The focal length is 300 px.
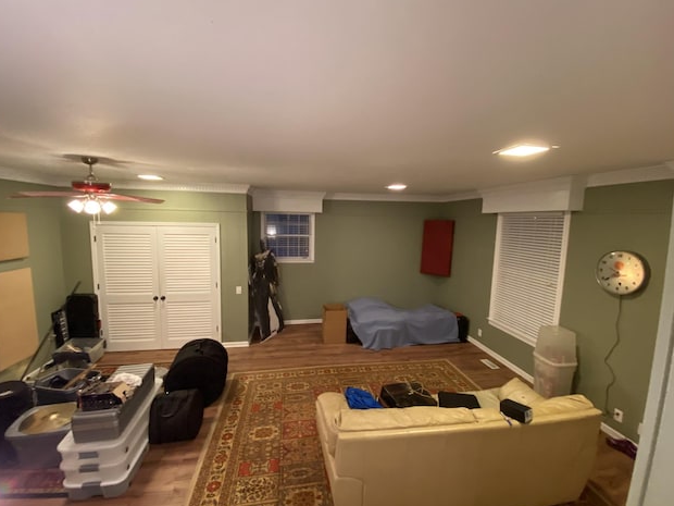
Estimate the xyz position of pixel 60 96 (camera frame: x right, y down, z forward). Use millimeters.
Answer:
(-1260, -714, 1330)

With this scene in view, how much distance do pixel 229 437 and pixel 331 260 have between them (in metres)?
3.71

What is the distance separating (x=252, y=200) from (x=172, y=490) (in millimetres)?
4166

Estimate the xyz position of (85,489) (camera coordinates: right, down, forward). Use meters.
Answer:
(-1.96, 1.83, 2.29)

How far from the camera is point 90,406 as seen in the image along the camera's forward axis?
2.35m

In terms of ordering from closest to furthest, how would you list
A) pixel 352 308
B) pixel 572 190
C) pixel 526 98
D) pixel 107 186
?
pixel 526 98 → pixel 107 186 → pixel 572 190 → pixel 352 308

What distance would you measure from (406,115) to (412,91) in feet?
0.91

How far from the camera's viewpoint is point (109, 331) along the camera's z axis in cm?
455

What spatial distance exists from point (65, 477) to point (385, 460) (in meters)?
2.51

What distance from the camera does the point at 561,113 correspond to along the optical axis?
4.69 ft

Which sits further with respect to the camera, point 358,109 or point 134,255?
point 134,255

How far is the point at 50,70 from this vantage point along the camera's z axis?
109 cm

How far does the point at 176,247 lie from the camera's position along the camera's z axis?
14.9 feet

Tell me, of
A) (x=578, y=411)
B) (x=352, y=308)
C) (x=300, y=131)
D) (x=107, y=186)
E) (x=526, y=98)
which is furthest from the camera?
(x=352, y=308)

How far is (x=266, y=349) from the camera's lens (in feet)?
16.0

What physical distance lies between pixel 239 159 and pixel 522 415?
2.92 meters

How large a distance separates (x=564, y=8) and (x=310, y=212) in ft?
16.8

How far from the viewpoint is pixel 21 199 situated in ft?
11.9

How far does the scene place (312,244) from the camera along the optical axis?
601cm

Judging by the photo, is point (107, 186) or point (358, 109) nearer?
point (358, 109)

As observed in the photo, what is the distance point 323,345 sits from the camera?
5.10 m

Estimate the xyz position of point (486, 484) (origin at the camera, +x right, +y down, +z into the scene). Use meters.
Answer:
(1.03, 1.60, 2.07)

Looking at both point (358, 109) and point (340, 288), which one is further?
point (340, 288)
